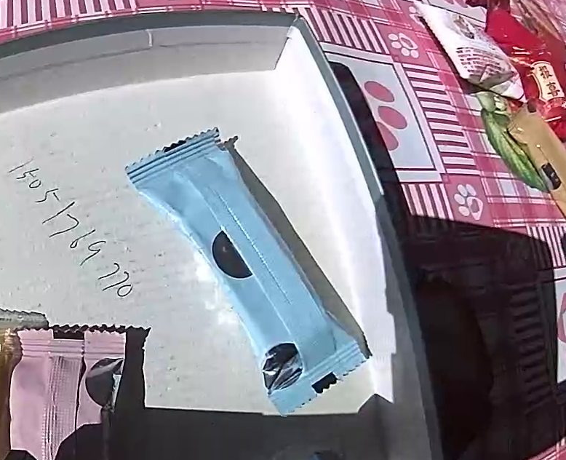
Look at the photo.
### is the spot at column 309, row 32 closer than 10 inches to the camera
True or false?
True.

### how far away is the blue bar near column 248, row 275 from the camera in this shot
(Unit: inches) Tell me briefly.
Somewhere near 5.6 inches.

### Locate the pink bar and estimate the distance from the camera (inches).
column 52, row 443, 4.2 inches

